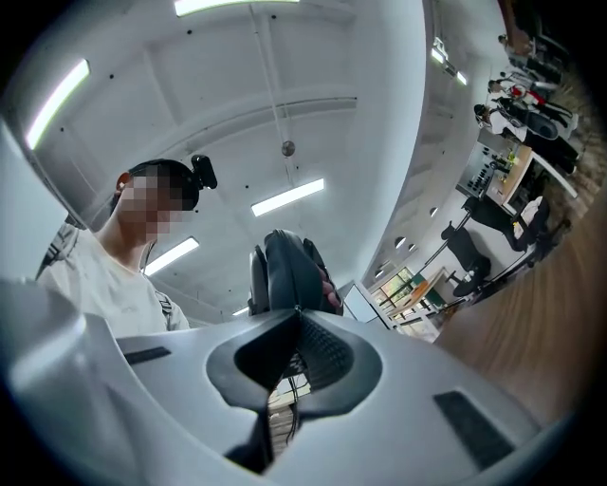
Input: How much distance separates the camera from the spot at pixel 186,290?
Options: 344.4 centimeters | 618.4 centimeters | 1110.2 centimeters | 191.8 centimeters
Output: 344.4 centimeters
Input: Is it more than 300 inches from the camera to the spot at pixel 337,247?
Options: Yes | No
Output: No
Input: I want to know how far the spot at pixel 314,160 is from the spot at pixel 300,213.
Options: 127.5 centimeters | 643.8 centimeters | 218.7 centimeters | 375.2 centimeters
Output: 127.5 centimeters
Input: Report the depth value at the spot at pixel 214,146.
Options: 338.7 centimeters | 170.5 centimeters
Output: 170.5 centimeters
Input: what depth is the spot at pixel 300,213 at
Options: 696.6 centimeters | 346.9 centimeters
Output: 346.9 centimeters
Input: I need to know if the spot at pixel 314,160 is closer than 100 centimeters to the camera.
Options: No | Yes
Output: No
